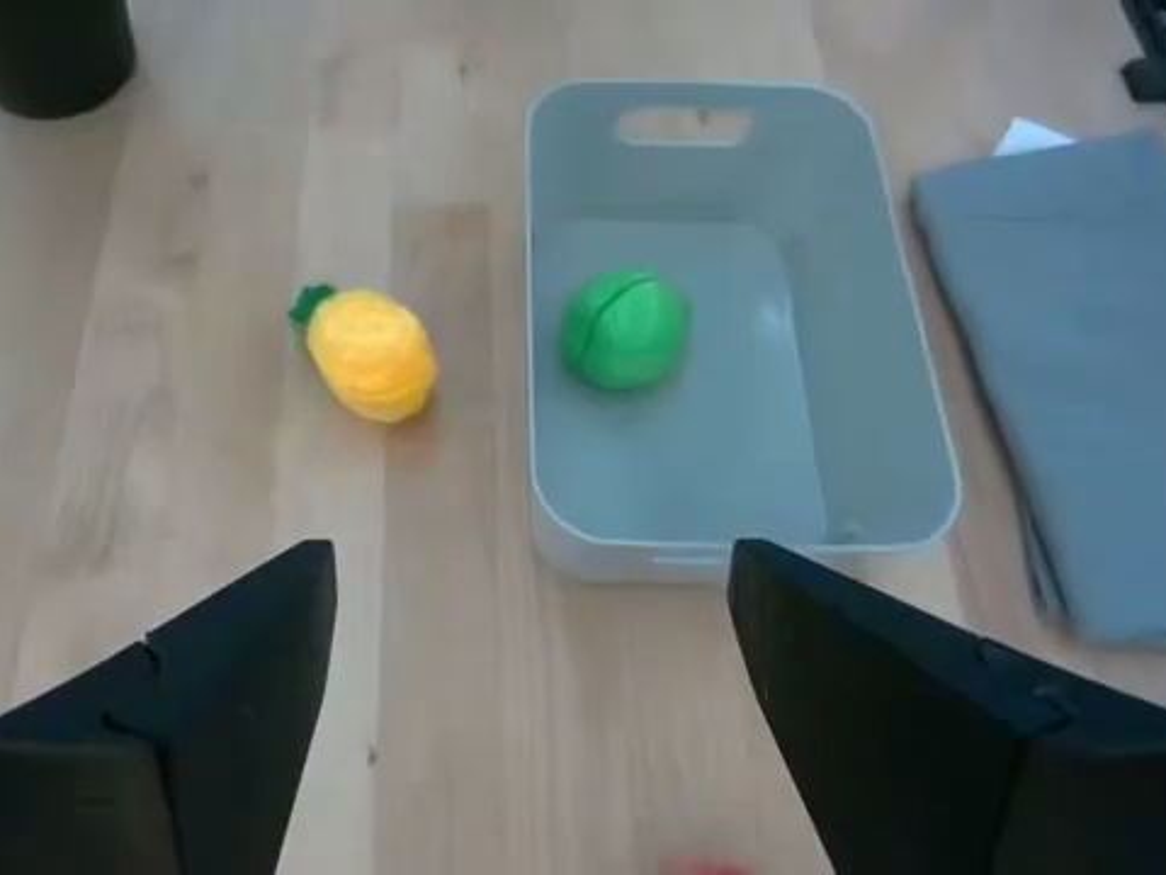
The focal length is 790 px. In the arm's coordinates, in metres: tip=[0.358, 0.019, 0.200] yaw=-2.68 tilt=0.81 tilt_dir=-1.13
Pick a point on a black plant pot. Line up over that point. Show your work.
Black plant pot: pixel (44, 49)
Where the gripper would land: (488, 741)
Error right in the image ≈ -0.207 m
Error up in the image ≈ 0.297 m
Image right, in the arm's axes = (cos(yaw), sin(yaw)) = (cos(-2.68), sin(-2.68)) = (-0.895, -0.445)
Image up, in the arm's axes = (-sin(yaw), cos(yaw)) = (0.445, -0.895)
Move = error right × image right + error up × image up = -0.207 × (-0.895, -0.445) + 0.297 × (0.445, -0.895) = (0.317, -0.174) m
Goal = tip + move = (0.358, 0.019) + (0.317, -0.174) = (0.675, -0.155) m
Distance to move = √(0.317² + (-0.174)²) = 0.362 m
Lined up before the move (within 0.02 m)? 0.362 ≥ 0.02, so no
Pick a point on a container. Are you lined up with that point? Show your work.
Container: pixel (785, 446)
Where the gripper would land: (488, 741)
Error right in the image ≈ 0.130 m
Error up in the image ≈ 0.120 m
Image right, in the arm's axes = (cos(yaw), sin(yaw)) = (cos(-2.68), sin(-2.68)) = (-0.895, -0.445)
Image up, in the arm's axes = (-sin(yaw), cos(yaw)) = (0.445, -0.895)
Move = error right × image right + error up × image up = 0.130 × (-0.895, -0.445) + 0.120 × (0.445, -0.895) = (-0.063, -0.165) m
Goal = tip + move = (0.358, 0.019) + (-0.063, -0.165) = (0.295, -0.146) m
Distance to move = √((-0.063)² + (-0.165)²) = 0.177 m
Lined up (within 0.02 m)? 0.177 ≥ 0.02, so no
